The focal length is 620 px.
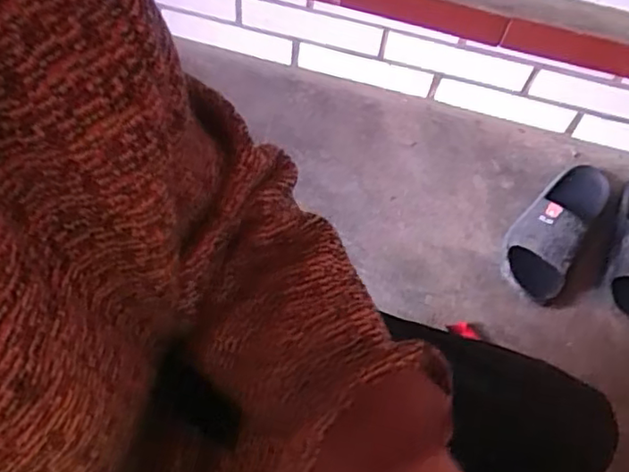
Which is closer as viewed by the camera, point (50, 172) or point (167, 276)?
point (50, 172)

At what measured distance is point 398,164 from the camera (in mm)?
995

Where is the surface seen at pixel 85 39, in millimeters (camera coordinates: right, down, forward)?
(-70, -60, 189)

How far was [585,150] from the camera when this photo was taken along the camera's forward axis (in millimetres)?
1056

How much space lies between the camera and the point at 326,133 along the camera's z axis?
100.5cm

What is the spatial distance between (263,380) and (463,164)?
801mm

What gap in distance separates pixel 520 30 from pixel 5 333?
825 millimetres

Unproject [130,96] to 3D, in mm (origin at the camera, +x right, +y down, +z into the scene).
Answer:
(-60, -46, 202)

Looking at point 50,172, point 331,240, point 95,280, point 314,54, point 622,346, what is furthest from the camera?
point 314,54

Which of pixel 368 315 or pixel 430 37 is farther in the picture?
pixel 430 37

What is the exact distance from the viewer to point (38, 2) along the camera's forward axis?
17.9cm

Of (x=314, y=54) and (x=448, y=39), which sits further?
(x=314, y=54)

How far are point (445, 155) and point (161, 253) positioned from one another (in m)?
0.829

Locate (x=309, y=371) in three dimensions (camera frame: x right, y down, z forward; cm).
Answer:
(-0.2, 6.2, 28.4)

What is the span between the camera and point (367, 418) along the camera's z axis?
0.260 meters

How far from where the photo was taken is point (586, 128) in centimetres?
104.9

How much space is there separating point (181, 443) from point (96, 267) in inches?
5.59

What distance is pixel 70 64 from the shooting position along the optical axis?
0.187 meters

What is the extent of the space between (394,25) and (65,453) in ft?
2.790

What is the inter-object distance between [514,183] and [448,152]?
4.72 inches

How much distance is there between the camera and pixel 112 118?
0.659 feet

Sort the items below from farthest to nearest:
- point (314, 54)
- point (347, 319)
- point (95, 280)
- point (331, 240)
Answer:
point (314, 54) → point (331, 240) → point (347, 319) → point (95, 280)

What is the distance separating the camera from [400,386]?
269 mm
